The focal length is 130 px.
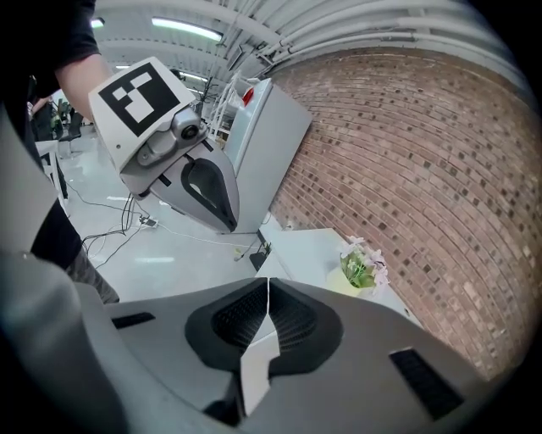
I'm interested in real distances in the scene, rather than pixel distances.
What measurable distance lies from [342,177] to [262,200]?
2.762 ft

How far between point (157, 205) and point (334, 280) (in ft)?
6.240

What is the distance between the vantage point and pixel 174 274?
2.754 ft

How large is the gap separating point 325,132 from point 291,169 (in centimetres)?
50.9

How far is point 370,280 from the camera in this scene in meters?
0.310

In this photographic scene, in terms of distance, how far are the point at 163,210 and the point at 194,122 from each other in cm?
171.4

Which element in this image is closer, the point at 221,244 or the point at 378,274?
the point at 378,274

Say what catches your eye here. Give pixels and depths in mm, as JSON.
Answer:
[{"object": "desk", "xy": [310, 250], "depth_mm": 571}, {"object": "flower", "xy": [360, 268], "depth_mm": 343}]

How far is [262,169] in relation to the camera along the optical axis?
1.176m

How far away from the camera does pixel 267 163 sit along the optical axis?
1157 millimetres

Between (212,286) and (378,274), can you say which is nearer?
(378,274)

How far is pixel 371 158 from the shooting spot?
73.0 cm

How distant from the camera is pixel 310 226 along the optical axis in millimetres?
1135

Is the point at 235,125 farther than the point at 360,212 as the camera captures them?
Yes

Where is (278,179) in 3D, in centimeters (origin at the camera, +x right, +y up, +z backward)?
(8.7, 37.7, -134.1)

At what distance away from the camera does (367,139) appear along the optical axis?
28.95 inches

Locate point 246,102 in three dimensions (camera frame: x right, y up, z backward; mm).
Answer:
(-208, 1003, -931)

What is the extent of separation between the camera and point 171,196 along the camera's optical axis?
107 millimetres
